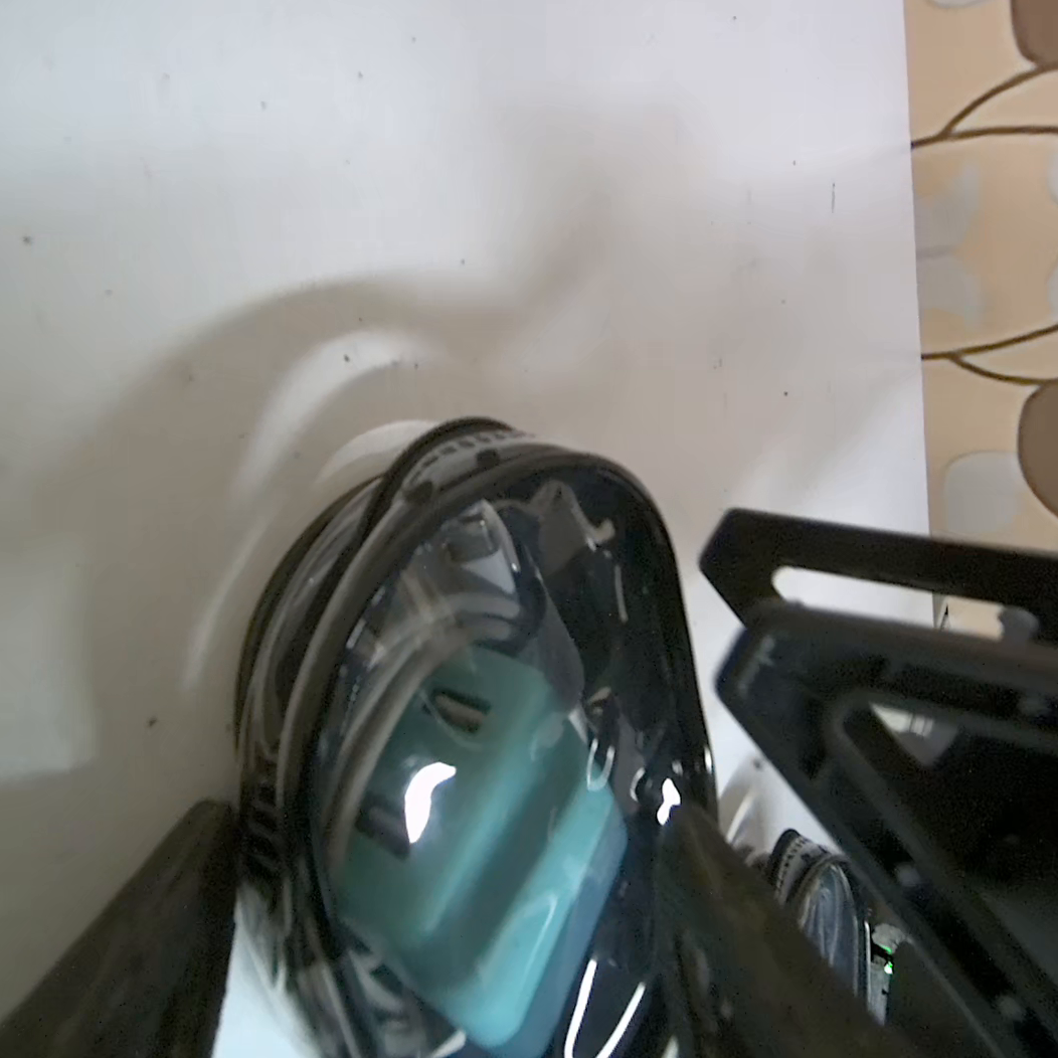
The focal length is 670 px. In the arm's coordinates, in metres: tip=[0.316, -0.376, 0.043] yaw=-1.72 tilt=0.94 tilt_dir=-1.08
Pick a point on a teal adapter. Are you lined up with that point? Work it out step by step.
Teal adapter: at (478, 858)
Where the gripper would land if it went straight down: (434, 831)
Gap right in the image ≈ 0.006 m
Gap up in the image ≈ -0.005 m
Image right, in the arm's axes = (cos(yaw), sin(yaw)) = (cos(-1.72), sin(-1.72)) = (-0.149, -0.989)
Image up, in the arm's axes = (-sin(yaw), cos(yaw)) = (0.989, -0.149)
Move = gap right × image right + gap up × image up = 0.006 × (-0.149, -0.989) + (-0.005) × (0.989, -0.149) = (-0.006, -0.005) m
New position = tip + move = (0.316, -0.376) + (-0.006, -0.005) = (0.310, -0.381) m
Length of the move = √((-0.006)² + (-0.005)²) = 0.008 m
Lined up (within 0.02 m)? 0.008 < 0.02, so yes
